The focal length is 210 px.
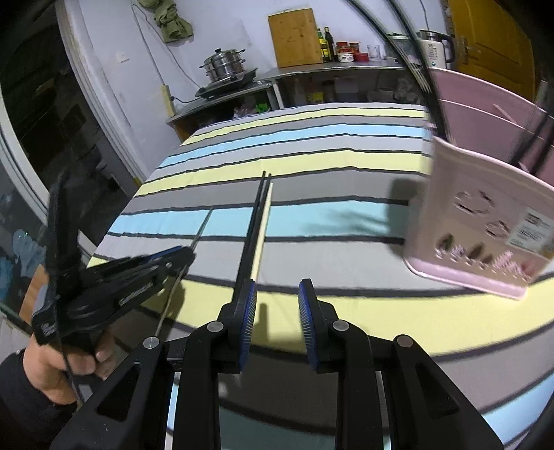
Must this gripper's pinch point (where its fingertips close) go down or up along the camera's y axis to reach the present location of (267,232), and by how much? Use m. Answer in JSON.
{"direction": "up", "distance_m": 0.036}

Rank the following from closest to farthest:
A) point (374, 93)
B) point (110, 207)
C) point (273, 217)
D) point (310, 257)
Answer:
point (310, 257), point (273, 217), point (374, 93), point (110, 207)

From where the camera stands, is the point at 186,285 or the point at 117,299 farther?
the point at 186,285

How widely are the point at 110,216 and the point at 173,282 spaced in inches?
103.29

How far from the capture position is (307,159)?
0.931 feet

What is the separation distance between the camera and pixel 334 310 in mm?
92

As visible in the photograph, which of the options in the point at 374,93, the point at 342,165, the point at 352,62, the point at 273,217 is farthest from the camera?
the point at 374,93

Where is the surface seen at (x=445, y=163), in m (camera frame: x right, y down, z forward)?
(0.086, -0.034, 0.078)

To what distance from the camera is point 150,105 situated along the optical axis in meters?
0.978

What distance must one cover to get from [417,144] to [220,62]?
1261 mm

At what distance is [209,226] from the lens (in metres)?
0.249

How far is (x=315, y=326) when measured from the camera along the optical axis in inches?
3.15

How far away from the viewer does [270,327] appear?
0.496 feet

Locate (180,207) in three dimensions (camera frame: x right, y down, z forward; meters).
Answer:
(-0.142, -0.036, 0.297)

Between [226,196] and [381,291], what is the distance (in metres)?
0.219

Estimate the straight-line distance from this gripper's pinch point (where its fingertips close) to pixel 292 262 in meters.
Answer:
0.057

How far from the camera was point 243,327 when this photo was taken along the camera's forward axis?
0.080 metres

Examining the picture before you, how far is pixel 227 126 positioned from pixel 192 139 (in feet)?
0.357

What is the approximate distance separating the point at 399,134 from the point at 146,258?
390 mm

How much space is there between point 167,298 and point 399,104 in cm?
56.8

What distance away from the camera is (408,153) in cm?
23.9

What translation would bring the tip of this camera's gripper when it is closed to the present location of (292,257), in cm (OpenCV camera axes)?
(1.4, -1.4, 5.8)

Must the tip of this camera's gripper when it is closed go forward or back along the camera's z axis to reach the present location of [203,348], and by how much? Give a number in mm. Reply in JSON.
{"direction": "back", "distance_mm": 65}

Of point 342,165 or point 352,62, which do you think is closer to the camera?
point 342,165

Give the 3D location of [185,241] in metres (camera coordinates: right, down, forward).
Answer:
(-0.110, 0.012, 0.244)

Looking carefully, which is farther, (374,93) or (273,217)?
(374,93)

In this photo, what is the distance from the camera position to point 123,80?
2.458ft
